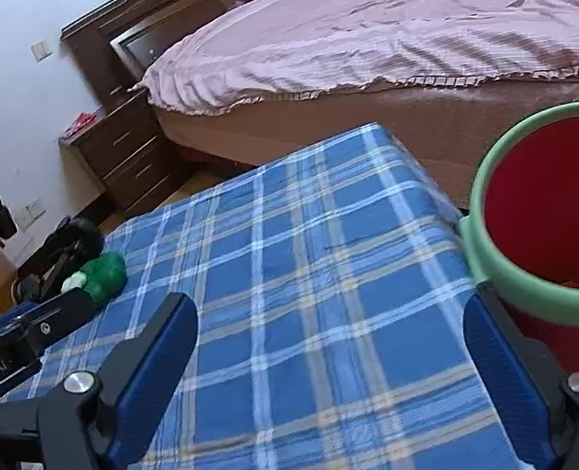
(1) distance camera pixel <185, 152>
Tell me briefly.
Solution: About 1.943 meters.
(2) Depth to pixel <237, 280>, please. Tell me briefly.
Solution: Maybe 0.418 meters.
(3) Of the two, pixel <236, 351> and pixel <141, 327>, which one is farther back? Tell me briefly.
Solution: pixel <141, 327>
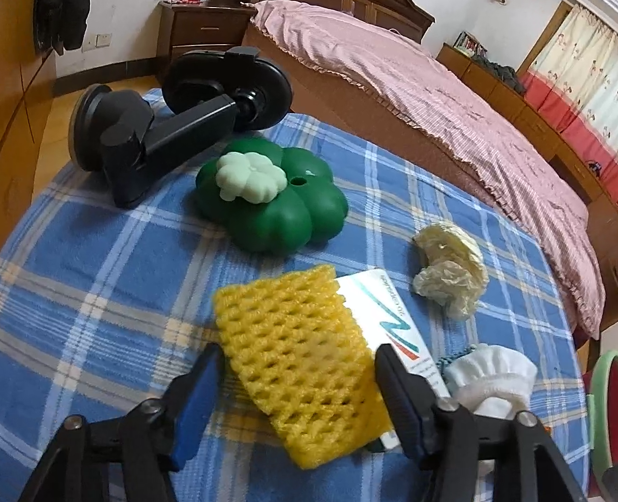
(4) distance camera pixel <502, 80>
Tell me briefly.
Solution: About 2.106 meters.
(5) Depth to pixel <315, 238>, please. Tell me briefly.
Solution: Maybe 0.175 meters.
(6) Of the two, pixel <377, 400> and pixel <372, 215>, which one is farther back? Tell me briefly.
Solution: pixel <372, 215>
